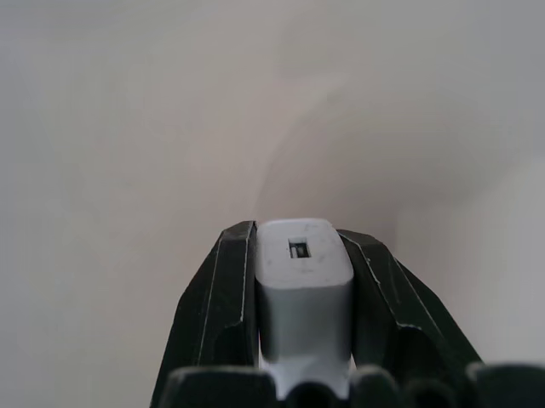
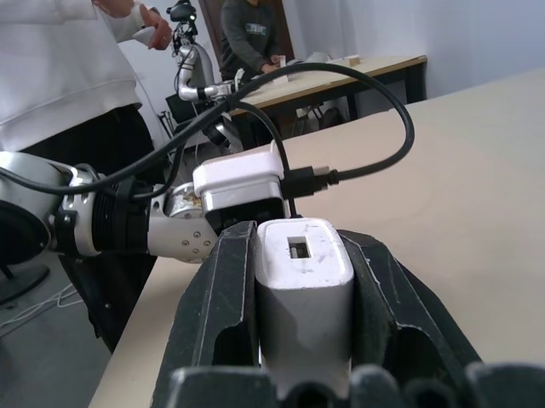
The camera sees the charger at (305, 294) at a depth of 7 centimeters.
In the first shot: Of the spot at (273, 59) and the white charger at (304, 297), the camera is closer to the white charger at (304, 297).
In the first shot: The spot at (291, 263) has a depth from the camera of 8 centimeters.
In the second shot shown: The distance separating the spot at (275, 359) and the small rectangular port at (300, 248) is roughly 3 centimeters.
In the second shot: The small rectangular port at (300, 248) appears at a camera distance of 9 centimeters.
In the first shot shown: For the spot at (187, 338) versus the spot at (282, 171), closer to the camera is the spot at (187, 338).
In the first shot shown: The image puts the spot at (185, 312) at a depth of 6 centimeters.
